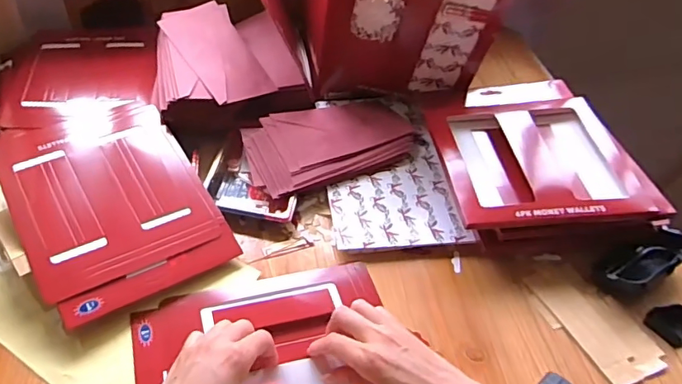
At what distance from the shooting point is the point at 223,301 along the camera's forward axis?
50.2 centimetres

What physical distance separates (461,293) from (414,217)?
0.101 m

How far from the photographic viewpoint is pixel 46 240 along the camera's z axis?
472 mm

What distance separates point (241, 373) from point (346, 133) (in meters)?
0.351

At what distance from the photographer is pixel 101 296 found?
0.456 m

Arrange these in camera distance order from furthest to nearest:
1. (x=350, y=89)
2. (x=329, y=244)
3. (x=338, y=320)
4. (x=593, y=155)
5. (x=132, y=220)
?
(x=350, y=89) > (x=593, y=155) > (x=329, y=244) > (x=132, y=220) > (x=338, y=320)

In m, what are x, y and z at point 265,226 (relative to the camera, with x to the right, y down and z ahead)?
(-0.092, 0.042, 0.580)

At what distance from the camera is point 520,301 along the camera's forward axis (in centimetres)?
55.0

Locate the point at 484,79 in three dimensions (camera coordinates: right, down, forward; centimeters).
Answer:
(21.4, -17.1, 82.3)

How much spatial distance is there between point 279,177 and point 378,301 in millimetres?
182

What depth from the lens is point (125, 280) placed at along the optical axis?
0.474 m

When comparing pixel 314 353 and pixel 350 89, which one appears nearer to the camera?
pixel 314 353

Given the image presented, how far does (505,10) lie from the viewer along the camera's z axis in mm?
932

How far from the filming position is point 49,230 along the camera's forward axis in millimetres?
481

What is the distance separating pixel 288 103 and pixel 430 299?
0.295 metres

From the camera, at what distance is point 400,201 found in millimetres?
611

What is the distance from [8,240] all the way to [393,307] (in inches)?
16.57

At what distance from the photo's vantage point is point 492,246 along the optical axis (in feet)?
1.934

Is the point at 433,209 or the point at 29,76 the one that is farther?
the point at 29,76

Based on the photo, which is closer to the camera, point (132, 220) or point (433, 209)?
point (132, 220)

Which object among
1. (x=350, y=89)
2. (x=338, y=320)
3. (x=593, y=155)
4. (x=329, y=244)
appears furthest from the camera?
(x=350, y=89)

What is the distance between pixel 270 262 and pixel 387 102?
1.023 ft

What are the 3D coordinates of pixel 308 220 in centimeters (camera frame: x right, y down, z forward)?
(-4.1, 3.5, 58.8)
